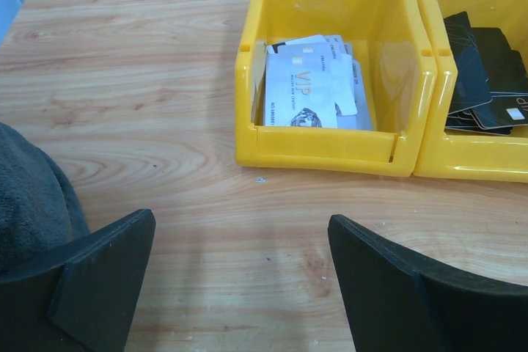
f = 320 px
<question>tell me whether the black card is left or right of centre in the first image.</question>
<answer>right</answer>
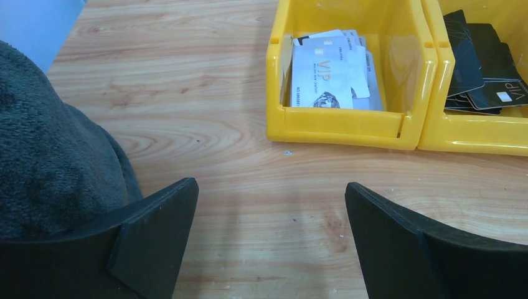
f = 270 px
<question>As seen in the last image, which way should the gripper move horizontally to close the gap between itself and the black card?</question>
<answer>right</answer>
